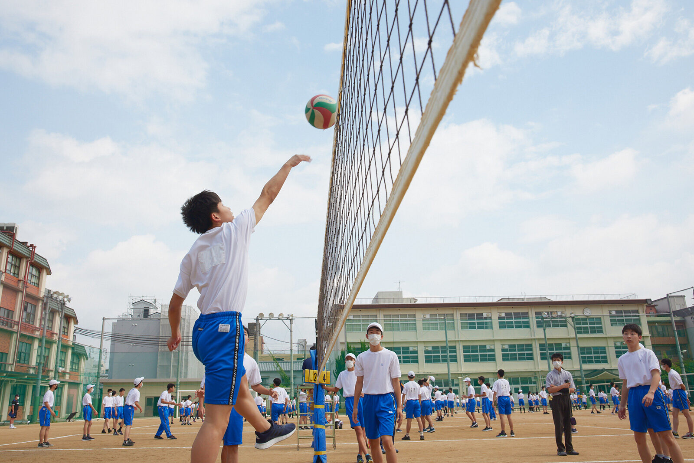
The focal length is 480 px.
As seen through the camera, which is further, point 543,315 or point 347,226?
point 543,315

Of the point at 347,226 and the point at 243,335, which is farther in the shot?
the point at 347,226

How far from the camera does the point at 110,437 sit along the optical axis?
15.3 metres

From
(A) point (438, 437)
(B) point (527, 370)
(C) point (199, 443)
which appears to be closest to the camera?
(C) point (199, 443)

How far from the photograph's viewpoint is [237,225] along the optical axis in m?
2.88

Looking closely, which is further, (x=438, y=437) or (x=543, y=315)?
(x=543, y=315)

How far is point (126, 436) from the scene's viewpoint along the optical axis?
12.0m

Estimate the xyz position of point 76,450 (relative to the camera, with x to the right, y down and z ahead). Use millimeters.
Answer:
(-6027, 4880, 10617)

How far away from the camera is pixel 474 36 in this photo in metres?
1.73

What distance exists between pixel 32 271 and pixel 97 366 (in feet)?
28.0

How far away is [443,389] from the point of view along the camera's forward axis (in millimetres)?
41781

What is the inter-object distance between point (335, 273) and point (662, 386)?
446 centimetres

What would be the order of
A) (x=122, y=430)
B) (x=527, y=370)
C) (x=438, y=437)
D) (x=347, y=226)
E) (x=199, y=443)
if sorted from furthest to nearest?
(x=527, y=370), (x=122, y=430), (x=438, y=437), (x=347, y=226), (x=199, y=443)

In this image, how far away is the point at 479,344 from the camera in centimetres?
4441

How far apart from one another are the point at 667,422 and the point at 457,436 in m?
7.79

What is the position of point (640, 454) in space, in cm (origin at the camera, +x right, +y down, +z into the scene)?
(304, 230, 493)

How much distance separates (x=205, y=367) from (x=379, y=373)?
10.5 ft

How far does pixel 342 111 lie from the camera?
605cm

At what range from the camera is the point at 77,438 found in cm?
1485

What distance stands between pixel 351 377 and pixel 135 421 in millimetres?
28765

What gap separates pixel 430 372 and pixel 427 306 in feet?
20.1

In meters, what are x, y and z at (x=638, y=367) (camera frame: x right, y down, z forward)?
(3.22, 1.51, 5.26)

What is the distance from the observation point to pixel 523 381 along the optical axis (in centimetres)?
4341
